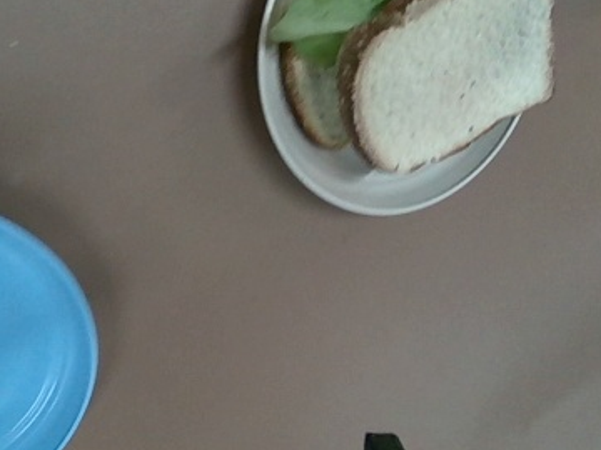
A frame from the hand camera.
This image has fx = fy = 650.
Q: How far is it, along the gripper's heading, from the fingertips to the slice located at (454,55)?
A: 0.199 m.
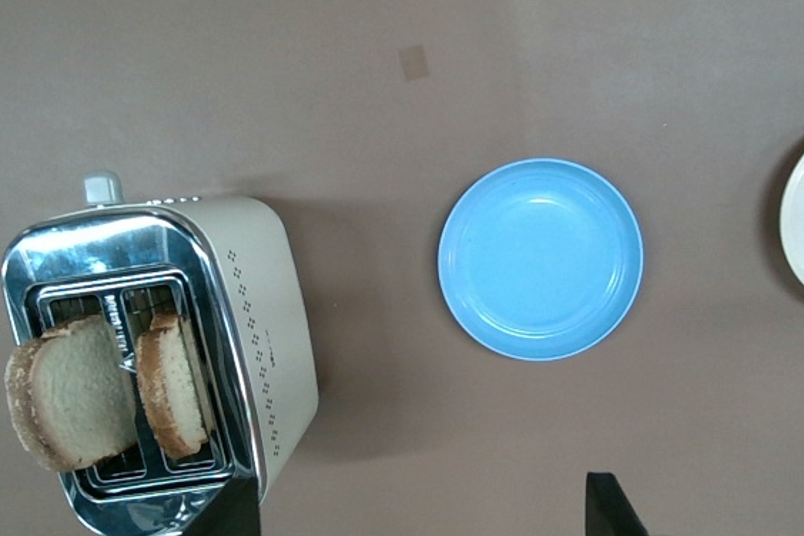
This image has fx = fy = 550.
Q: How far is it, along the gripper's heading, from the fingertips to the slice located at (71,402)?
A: 0.204 m.
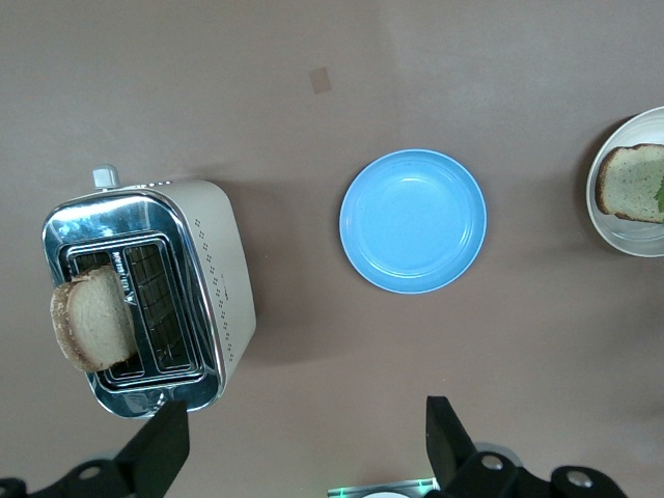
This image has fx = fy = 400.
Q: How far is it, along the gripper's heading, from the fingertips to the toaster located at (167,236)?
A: 0.234 m.
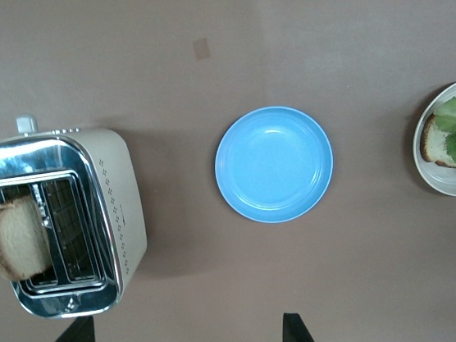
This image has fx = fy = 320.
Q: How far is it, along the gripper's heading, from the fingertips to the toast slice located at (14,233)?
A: 0.219 m.
